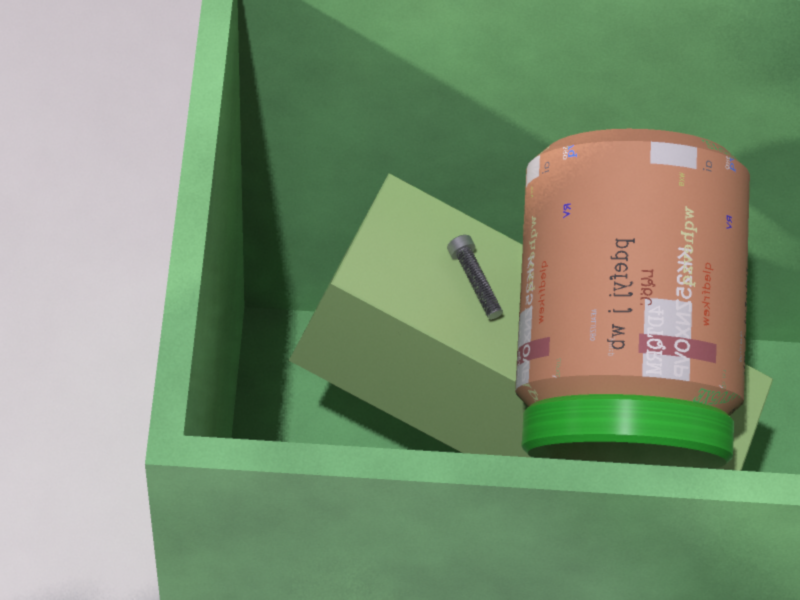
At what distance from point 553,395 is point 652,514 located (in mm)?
66

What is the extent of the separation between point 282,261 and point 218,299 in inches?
5.38

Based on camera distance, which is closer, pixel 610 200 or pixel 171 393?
pixel 171 393

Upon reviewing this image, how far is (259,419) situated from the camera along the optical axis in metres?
0.85

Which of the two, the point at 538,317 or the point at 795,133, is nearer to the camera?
the point at 538,317

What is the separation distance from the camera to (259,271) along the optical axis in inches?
33.85

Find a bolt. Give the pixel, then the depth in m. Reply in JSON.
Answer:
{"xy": [474, 274], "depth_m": 0.723}

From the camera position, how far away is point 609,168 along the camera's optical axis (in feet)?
2.18

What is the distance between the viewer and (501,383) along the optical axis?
720 millimetres

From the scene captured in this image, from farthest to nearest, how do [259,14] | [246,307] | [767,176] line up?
[246,307] → [767,176] → [259,14]

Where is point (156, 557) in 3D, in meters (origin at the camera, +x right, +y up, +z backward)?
(-0.076, -0.080, -0.651)

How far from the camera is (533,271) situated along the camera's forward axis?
0.68 meters

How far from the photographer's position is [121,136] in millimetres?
931

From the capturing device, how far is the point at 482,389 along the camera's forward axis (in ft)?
2.39

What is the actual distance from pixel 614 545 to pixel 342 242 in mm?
247

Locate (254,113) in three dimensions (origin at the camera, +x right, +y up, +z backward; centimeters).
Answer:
(-5.3, 6.8, -77.0)

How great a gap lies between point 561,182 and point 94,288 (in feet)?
0.93

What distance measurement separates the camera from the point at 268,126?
2.547ft
